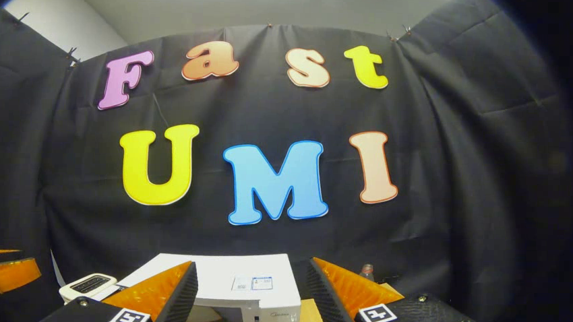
further back: point (194, 55) or point (221, 271) ... Point (194, 55)
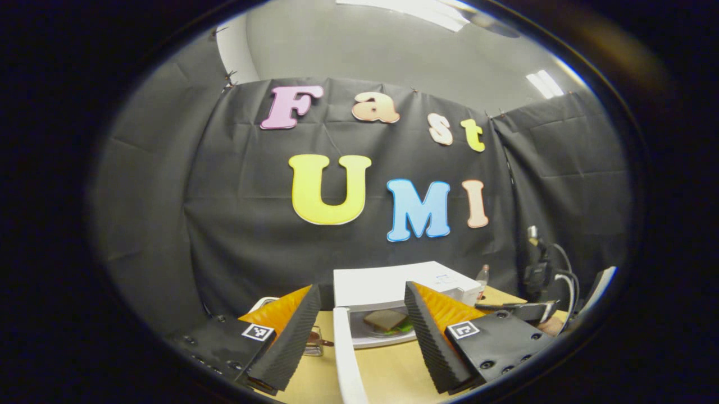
further back: point (446, 95) or point (271, 131) ... Point (446, 95)
